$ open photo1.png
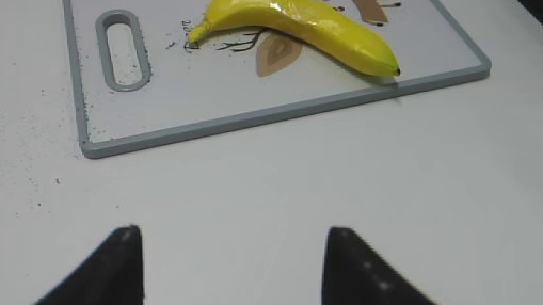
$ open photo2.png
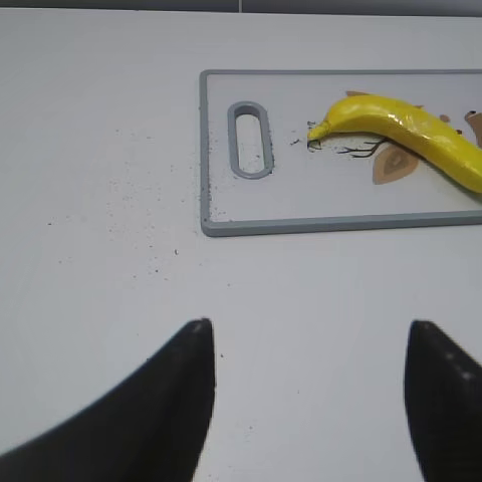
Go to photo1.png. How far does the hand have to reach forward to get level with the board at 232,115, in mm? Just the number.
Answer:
310
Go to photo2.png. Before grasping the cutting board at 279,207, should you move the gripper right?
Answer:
No.
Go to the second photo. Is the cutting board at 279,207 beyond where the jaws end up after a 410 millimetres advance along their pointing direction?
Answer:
No.
